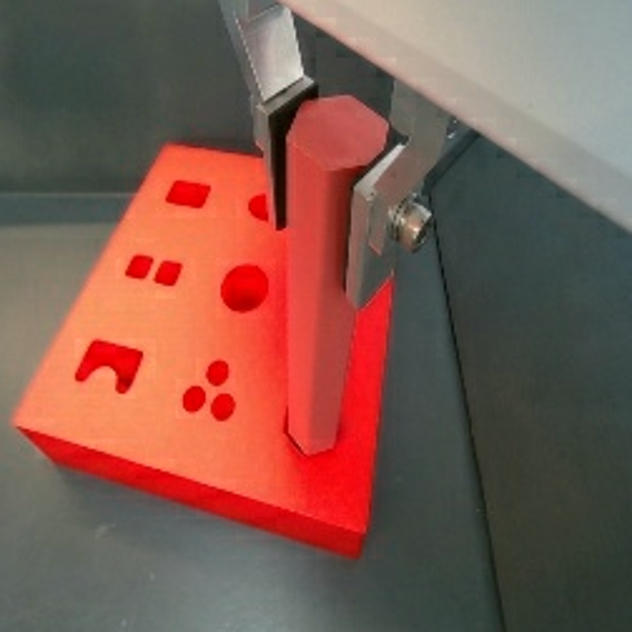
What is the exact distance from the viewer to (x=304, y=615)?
0.240 m

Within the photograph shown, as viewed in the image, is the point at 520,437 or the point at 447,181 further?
the point at 447,181

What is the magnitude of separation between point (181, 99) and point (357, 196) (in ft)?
1.061

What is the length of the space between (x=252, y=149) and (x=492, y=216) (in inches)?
9.23

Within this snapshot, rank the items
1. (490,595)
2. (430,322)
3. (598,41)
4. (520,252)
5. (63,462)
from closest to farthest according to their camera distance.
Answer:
(598,41), (490,595), (63,462), (520,252), (430,322)

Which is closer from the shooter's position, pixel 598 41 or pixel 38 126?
pixel 598 41

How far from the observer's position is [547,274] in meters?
0.281

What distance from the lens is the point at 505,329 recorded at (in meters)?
0.295

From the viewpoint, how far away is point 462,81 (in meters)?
0.070

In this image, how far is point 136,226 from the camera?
1.071ft

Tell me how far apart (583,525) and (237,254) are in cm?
26.3

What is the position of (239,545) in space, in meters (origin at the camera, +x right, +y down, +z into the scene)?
(-0.051, 0.115, 0.259)

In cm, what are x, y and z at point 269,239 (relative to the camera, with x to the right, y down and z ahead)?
(-3.8, -4.7, 31.9)

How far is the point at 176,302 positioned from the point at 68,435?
0.313 feet

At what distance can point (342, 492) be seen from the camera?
225 mm

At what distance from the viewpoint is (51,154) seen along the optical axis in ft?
1.322

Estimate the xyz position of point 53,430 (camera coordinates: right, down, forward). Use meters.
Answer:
(-0.166, 0.054, 0.242)

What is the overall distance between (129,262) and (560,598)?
0.333 m

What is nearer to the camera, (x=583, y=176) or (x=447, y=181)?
(x=583, y=176)

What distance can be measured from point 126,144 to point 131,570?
12.02 inches

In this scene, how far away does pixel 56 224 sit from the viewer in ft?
1.316

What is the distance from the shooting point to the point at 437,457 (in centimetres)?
28.7

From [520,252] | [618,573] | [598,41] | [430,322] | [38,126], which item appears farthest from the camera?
[38,126]
